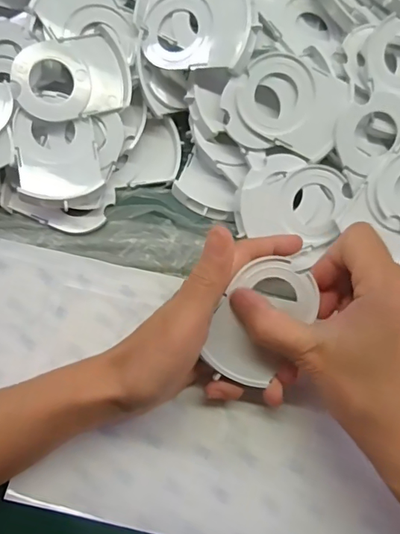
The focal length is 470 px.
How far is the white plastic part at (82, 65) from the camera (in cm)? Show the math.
Endpoints: (10, 77), (131, 77)
True size ≈ 8.4 cm
Apparent size = 131 - 10 = 121 px
Depth = focal length * true size / apparent size = 470 * 8.4 / 121 = 32.6 cm
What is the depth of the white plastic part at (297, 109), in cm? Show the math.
Endpoints: (240, 78), (334, 127)
True size ≈ 7.1 cm
Apparent size = sqrt((334 - 240)^2 + (127 - 78)^2) = 106 px
Depth = focal length * true size / apparent size = 470 * 7.1 / 106 = 31.5 cm
